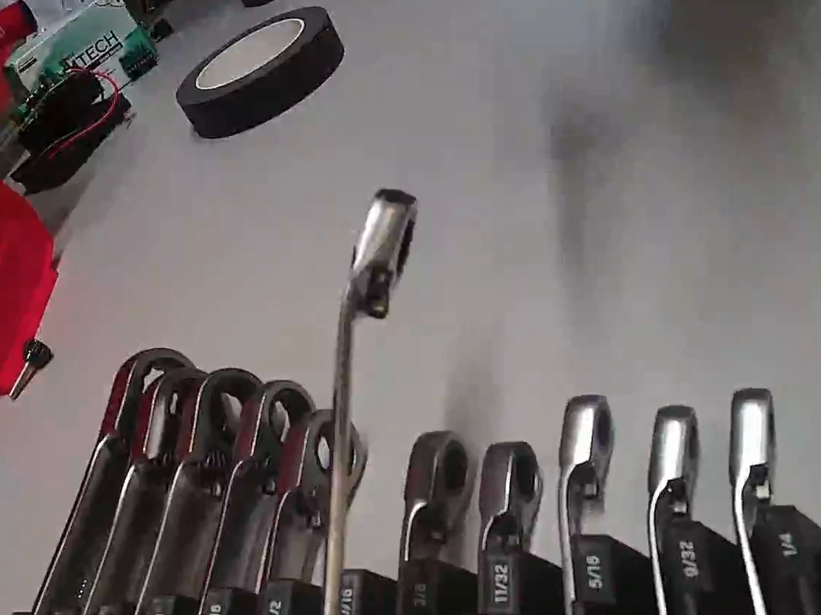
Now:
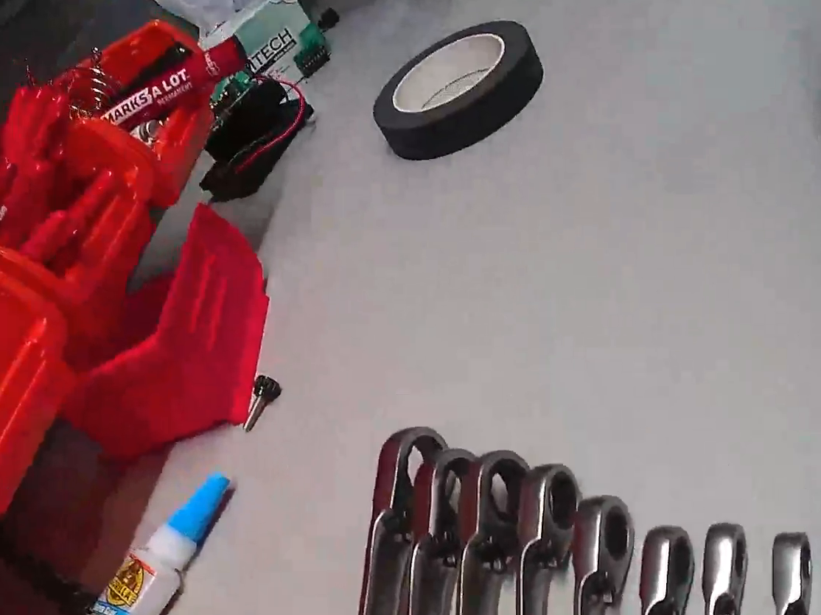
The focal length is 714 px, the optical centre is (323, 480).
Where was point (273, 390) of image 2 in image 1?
[42, 356]
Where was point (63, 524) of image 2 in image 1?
out of view
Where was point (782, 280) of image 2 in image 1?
[535, 203]
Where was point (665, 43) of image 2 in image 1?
[457, 20]
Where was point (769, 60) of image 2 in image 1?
[550, 23]
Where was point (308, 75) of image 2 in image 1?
[134, 78]
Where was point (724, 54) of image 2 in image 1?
[509, 23]
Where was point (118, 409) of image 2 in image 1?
out of view
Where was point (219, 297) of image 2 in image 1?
out of view
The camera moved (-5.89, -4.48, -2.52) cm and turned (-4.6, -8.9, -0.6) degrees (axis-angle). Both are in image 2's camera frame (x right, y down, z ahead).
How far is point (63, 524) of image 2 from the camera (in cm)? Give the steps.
Match in image 1: out of view, so can't triangulate
Depth by eye ≈ 45.0 cm
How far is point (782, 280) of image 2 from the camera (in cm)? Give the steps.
Match in image 1: (535, 203)
Lens distortion: too large to triangulate
Depth by eye ≈ 26.1 cm
